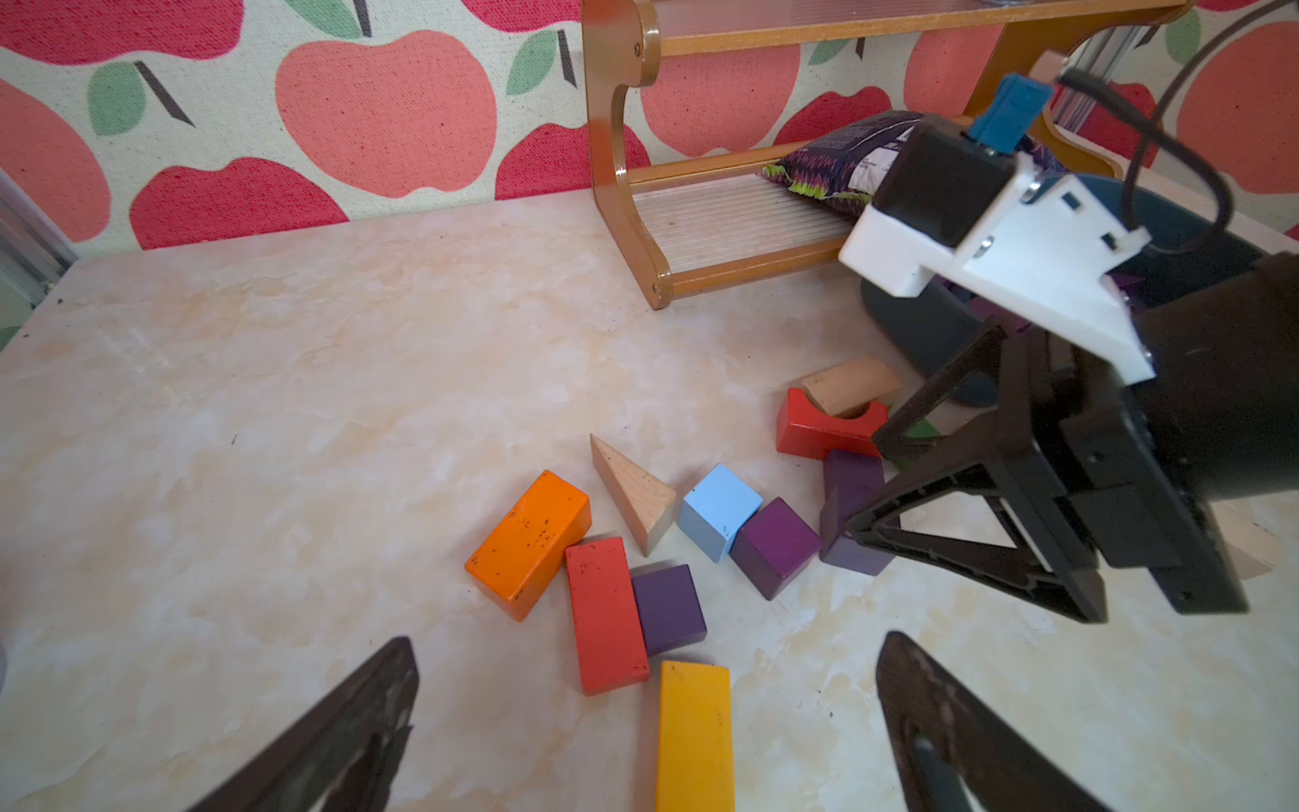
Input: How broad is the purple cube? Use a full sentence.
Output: The real-world width of the purple cube is close to 2.9 centimeters.
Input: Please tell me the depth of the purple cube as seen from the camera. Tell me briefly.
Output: The depth of the purple cube is 21.1 centimeters.
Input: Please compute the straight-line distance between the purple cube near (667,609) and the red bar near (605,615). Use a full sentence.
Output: In the real scene, the purple cube and the red bar are separated by 2.9 centimeters, point to point.
